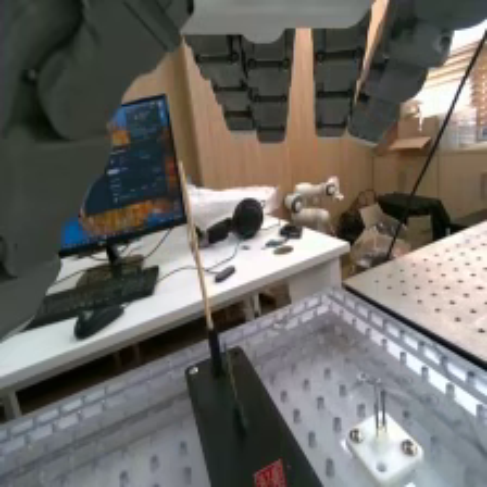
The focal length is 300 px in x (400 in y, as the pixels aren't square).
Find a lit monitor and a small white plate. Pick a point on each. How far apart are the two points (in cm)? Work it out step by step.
Lit monitor: at (125, 175), depth ≈ 95.5 cm
Small white plate: at (385, 451), depth ≈ 21.1 cm
Gap in the image plane ≈ 56.3 cm
Depth gap = 95.5 − 21.1 = 74.4 cm
Total distance = √(gap in the image plane² + depth gap²) = √(56.3² + 74.4²) = 93.3 cm
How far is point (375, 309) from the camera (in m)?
0.383
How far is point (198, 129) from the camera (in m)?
2.432
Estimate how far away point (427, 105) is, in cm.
280.2
